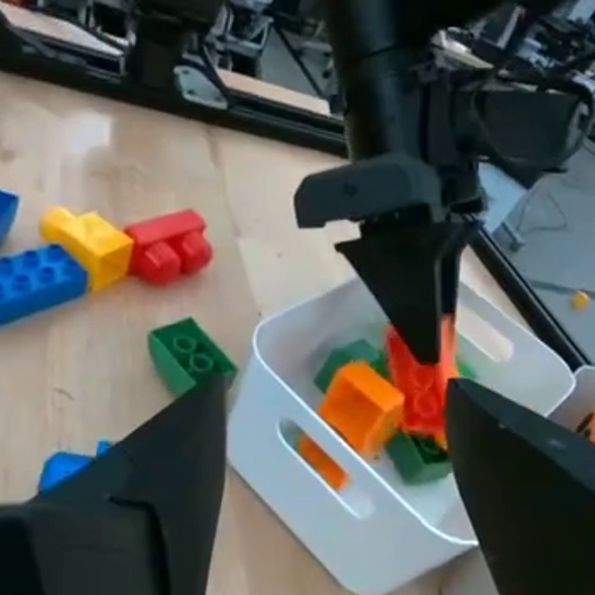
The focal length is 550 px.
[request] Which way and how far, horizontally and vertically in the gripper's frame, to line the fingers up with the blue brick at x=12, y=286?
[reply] 16.7 centimeters left and 4.1 centimeters down
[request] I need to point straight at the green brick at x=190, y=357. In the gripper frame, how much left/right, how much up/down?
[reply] 6.9 centimeters left and 8.4 centimeters down
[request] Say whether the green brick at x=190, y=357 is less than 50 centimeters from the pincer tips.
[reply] yes
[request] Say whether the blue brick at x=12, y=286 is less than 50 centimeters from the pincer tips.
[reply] yes
